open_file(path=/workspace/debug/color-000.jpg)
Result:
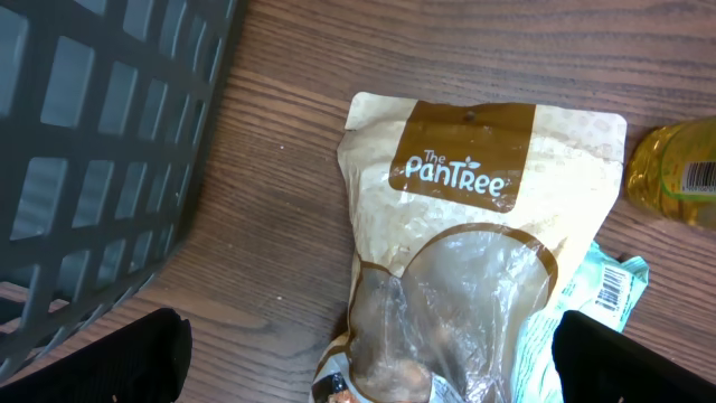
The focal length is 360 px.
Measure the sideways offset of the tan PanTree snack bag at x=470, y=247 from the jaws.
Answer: right 6.0 cm
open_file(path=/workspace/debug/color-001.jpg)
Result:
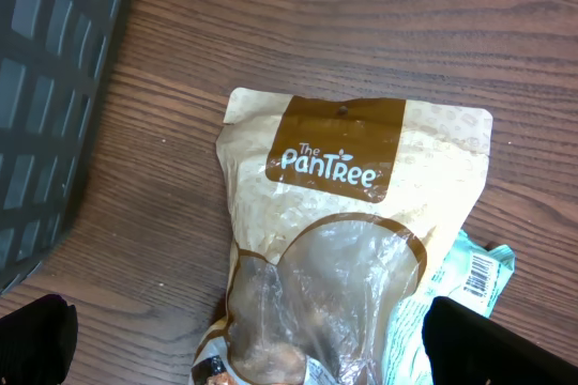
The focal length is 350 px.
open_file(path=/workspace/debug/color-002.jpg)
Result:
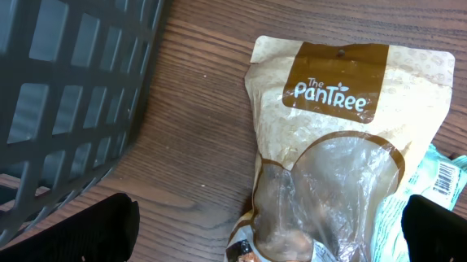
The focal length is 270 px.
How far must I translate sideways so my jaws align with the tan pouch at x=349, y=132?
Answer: right 6.5 cm
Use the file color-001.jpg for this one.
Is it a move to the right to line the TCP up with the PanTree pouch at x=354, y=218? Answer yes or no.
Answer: yes
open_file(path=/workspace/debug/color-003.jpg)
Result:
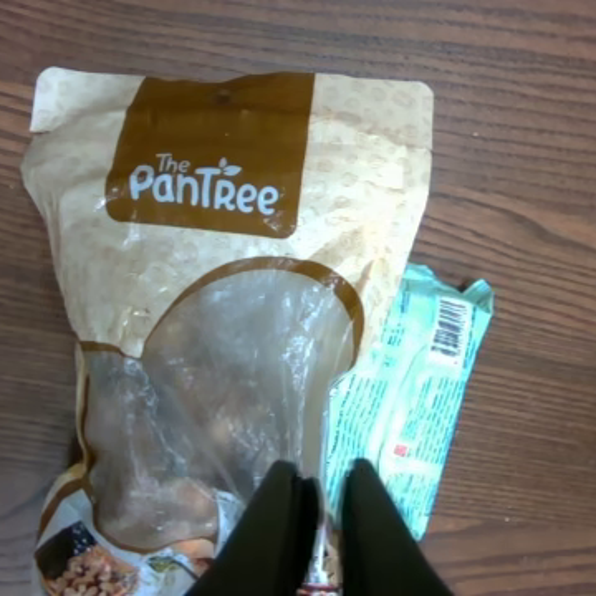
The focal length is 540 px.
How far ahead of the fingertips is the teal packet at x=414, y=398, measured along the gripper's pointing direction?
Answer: 12.2 cm
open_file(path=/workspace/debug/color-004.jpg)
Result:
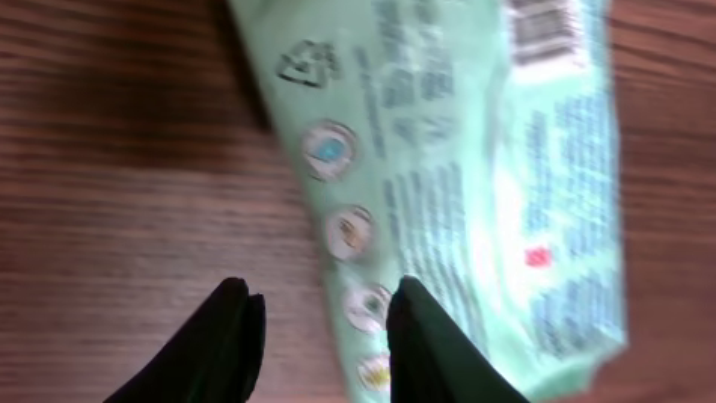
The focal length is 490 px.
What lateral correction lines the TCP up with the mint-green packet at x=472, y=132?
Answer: right 3.5 cm
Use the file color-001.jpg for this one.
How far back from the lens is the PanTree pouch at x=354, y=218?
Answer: 19.4 cm
